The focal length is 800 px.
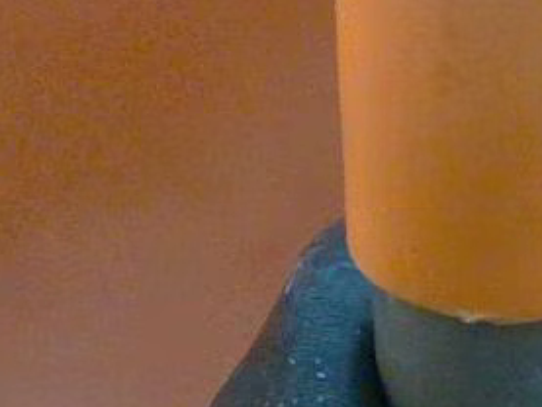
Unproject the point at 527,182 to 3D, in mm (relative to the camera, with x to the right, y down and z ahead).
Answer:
(17, -1, 52)

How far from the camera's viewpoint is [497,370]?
0.058m

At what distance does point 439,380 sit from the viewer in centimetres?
6.0

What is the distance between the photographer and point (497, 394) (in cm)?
5.9

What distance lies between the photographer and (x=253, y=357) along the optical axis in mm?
69

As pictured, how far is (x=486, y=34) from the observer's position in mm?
51

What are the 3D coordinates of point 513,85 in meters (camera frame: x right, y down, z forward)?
(0.016, -0.008, 0.051)

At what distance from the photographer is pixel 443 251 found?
0.055m

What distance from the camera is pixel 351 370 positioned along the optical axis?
0.065 metres

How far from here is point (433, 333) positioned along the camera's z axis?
0.059 m

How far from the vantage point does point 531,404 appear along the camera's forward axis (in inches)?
2.34
